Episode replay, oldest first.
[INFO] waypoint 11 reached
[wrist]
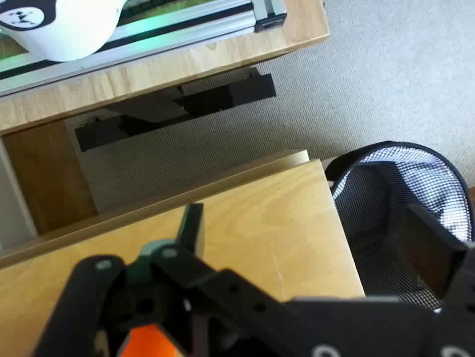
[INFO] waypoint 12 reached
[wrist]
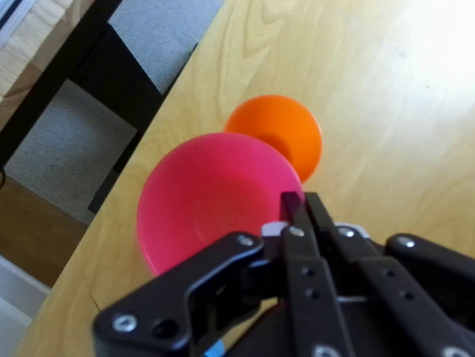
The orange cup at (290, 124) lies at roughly 319 mm from the camera.
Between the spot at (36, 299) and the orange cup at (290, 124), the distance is 1059 mm.
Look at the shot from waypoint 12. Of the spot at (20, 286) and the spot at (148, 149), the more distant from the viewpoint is the spot at (20, 286).
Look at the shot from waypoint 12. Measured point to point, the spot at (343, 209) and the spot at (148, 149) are 202 mm apart.
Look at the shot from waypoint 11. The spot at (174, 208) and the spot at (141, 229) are 50 mm apart.
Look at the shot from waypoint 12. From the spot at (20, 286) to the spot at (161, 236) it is 1126 mm.
